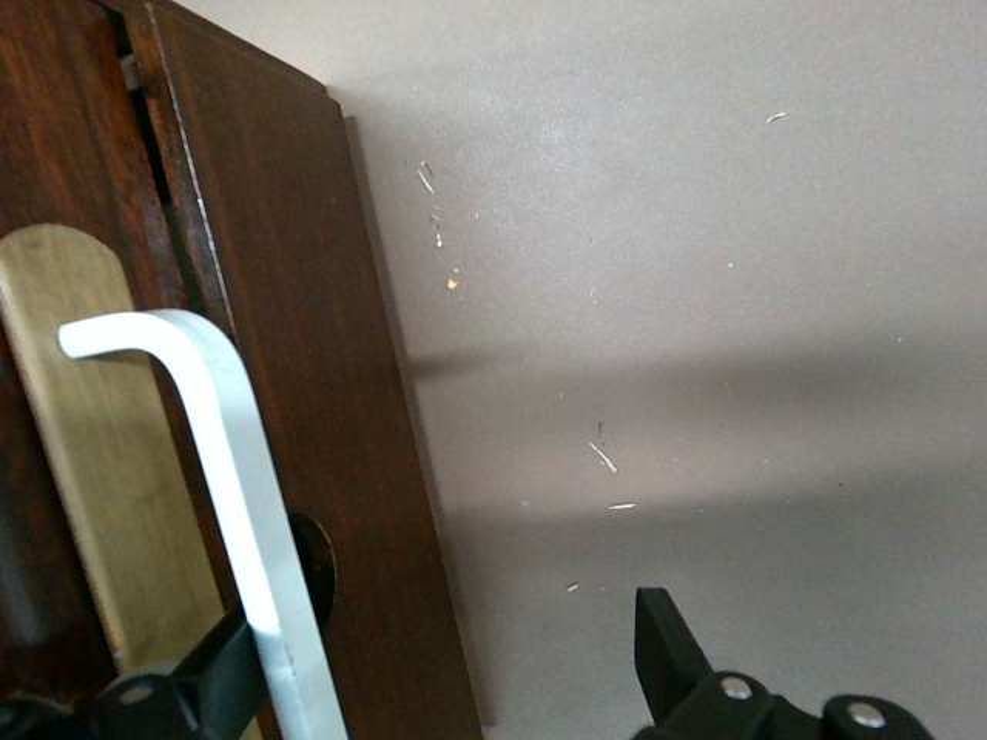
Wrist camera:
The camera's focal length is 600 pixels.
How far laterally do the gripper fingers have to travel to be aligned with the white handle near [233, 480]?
Estimate: 0.042 m left.
